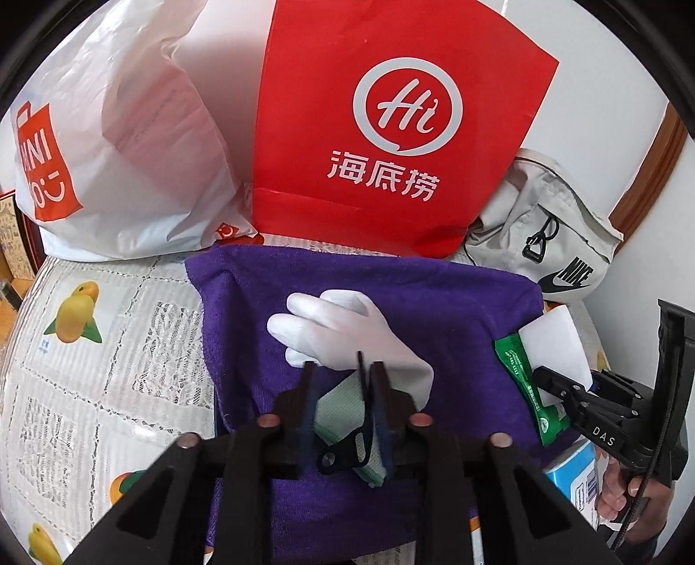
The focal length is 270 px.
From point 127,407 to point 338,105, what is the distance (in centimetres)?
26.4

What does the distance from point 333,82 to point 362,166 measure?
0.076 meters

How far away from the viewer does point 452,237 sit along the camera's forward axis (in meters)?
0.263

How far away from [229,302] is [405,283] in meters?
0.155

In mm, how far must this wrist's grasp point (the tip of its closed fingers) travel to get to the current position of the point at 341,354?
23

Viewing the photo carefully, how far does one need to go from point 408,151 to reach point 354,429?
208mm

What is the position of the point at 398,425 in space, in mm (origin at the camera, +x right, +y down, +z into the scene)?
(17, 39, 77)

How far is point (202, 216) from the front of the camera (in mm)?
199

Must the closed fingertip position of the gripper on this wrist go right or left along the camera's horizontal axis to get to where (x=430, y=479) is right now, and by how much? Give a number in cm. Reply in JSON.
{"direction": "right", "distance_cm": 2.2}

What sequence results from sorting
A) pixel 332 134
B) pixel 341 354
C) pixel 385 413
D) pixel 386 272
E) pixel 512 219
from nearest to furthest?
pixel 385 413 < pixel 341 354 < pixel 332 134 < pixel 386 272 < pixel 512 219

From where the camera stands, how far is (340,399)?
0.531 ft

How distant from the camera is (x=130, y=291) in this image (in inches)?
7.02

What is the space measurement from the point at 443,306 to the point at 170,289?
0.255 meters

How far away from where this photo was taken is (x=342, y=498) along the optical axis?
13.5 cm

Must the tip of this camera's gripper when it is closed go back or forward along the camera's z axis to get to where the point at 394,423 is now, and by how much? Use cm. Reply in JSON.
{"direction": "back", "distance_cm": 5.3}

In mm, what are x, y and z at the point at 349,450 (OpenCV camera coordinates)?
(4, 91, 146)

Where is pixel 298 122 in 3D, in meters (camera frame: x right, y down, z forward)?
(-0.034, -0.137, 0.168)

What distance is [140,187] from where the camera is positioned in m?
0.130

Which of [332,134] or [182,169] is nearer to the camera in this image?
[182,169]

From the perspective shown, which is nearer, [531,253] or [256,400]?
[256,400]

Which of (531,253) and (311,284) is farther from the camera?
(531,253)

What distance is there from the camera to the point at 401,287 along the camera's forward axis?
244 millimetres

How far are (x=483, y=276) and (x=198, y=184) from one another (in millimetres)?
288

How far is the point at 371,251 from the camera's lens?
276mm

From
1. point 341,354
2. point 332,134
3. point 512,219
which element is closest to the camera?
point 341,354

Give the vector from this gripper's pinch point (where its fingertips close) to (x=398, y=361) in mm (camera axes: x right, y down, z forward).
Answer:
(33, 1, 23)

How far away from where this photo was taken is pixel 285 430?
0.246 ft
